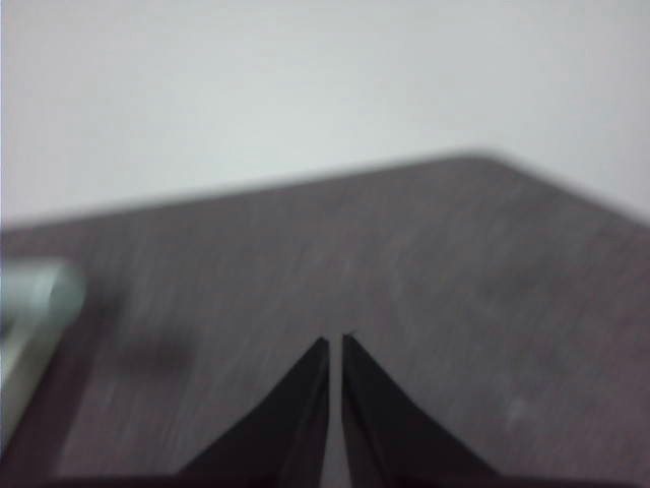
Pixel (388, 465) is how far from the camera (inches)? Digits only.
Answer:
2.7
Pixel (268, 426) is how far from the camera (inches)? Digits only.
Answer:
3.1
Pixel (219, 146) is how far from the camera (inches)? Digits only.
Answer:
27.1
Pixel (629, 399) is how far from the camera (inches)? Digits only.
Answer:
10.9
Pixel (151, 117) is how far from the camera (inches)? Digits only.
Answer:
25.7
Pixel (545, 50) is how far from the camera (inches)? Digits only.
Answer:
28.1
